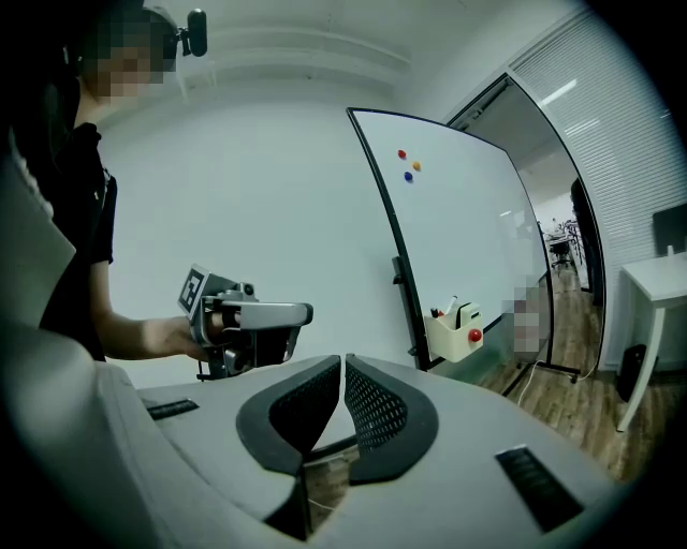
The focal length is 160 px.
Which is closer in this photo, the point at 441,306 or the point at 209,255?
the point at 441,306

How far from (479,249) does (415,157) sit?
38.0 centimetres

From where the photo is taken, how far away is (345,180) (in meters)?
1.003

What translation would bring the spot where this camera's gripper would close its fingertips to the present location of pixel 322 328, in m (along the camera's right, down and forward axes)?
(-0.110, 0.249, 0.739)

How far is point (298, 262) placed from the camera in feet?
2.800

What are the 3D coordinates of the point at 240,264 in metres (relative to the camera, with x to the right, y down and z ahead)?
(-0.545, -0.045, 0.772)

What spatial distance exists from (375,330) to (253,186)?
1.150m

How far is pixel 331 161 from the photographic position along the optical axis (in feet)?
3.301

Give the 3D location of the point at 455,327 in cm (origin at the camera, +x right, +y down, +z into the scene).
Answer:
(27.6, 13.6, 34.5)

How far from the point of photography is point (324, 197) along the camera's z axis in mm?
953

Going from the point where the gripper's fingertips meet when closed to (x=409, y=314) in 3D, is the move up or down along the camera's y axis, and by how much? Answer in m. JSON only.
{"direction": "down", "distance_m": 0.053}

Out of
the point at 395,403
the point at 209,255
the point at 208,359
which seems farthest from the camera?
the point at 209,255

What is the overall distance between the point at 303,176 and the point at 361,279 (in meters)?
0.759

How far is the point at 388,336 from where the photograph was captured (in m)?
0.924

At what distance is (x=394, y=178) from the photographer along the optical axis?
41.7 cm

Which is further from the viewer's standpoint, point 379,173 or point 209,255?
point 209,255

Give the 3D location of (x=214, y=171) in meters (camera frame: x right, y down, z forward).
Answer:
(-0.856, -0.672, 0.791)

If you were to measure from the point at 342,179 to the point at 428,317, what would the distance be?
99.7 cm

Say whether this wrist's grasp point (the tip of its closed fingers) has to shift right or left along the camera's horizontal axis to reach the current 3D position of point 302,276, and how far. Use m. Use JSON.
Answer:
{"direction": "left", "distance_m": 0.218}

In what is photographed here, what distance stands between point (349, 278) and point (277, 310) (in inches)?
29.97

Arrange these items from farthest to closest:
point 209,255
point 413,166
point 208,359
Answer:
point 209,255
point 413,166
point 208,359

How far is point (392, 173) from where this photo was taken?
16.44 inches

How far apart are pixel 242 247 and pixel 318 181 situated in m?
0.619

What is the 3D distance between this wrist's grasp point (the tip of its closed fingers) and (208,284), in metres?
0.171

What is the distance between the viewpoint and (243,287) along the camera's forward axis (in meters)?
0.223

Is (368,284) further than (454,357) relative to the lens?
Yes

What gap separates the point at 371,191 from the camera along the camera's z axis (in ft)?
3.400
